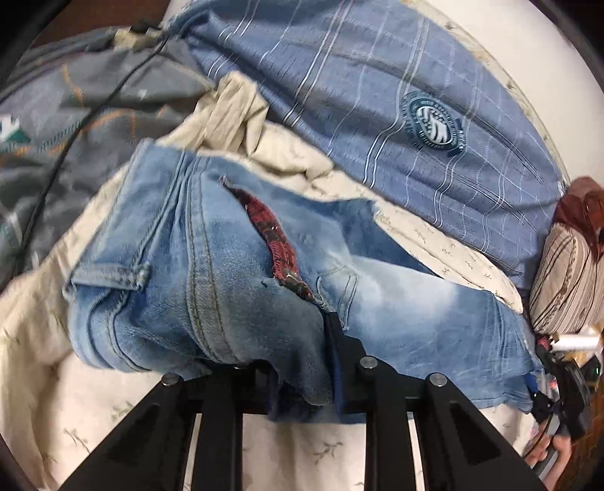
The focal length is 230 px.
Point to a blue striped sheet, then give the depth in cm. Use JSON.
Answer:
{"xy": [396, 98], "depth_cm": 31.1}

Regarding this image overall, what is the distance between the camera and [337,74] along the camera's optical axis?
0.289 meters

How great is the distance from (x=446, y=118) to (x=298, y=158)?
32.4cm

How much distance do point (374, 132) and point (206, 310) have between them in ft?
1.259

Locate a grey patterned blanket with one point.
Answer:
(76, 113)

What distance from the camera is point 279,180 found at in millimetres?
285

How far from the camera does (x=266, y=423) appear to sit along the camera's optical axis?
0.120 m

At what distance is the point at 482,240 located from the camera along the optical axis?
390 mm

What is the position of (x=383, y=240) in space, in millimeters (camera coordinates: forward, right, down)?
(249, 93, -22)

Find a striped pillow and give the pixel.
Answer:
(566, 280)

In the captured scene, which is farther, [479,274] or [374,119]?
[479,274]

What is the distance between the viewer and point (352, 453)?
0.400ft

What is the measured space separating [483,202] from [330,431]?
517 millimetres

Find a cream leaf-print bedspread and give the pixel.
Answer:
(45, 340)

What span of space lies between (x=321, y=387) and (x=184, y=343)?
61mm

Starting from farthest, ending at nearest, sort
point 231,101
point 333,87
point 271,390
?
point 333,87, point 231,101, point 271,390

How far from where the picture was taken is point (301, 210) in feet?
0.721

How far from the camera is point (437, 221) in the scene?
0.371 meters

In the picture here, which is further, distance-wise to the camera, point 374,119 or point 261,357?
point 374,119

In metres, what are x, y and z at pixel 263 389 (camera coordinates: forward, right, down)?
(0.070, -0.013, 0.045)

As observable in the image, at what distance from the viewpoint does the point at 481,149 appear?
0.342 m
